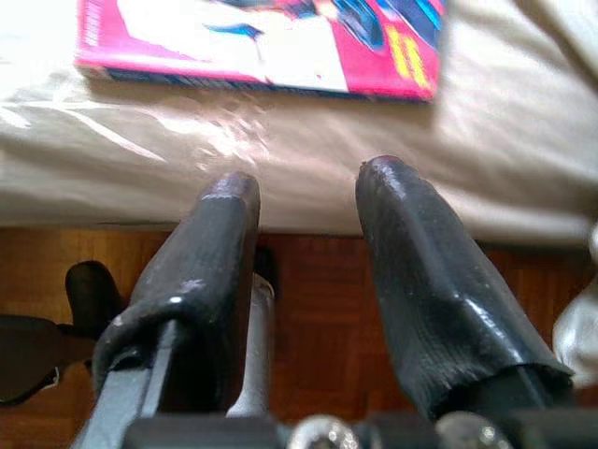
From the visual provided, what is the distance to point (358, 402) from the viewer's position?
84.2 centimetres

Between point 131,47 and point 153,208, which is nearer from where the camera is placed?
point 131,47

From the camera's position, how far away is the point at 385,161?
8.9 centimetres

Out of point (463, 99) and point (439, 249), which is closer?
point (439, 249)

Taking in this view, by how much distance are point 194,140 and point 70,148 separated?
80 millimetres

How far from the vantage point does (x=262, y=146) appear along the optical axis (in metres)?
0.23

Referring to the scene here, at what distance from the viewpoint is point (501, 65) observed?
220 mm

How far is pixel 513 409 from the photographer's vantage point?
0.06m

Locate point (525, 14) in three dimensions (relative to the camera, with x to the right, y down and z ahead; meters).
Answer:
(0.136, -0.122, 0.217)

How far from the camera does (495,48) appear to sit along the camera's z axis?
21.9 cm

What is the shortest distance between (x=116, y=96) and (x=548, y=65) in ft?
0.85

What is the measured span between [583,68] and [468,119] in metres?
0.07

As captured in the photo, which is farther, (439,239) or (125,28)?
(125,28)

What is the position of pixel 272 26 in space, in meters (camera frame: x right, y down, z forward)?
(-0.013, -0.113, 0.217)

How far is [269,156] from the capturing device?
23.0 centimetres

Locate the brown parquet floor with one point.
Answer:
(327, 308)

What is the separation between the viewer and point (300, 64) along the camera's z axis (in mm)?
218

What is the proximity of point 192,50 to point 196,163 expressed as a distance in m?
0.07
